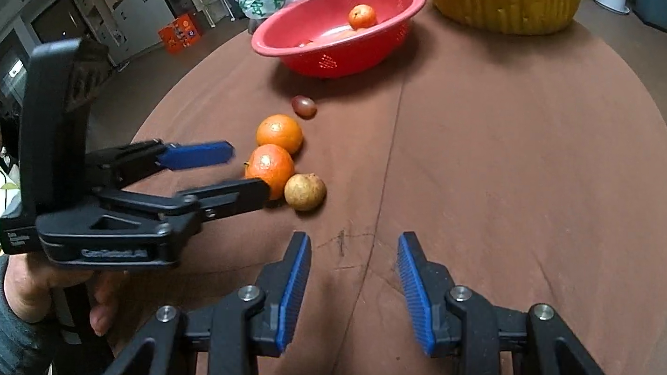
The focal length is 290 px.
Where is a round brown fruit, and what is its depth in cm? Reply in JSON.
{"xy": [304, 192], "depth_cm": 17.8}
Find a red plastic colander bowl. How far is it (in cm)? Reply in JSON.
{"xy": [317, 19], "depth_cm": 34.9}
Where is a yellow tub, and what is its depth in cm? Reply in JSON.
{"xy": [539, 2], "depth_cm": 22.0}
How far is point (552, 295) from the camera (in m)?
0.114
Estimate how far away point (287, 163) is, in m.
0.191
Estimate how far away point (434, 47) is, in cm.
28.3
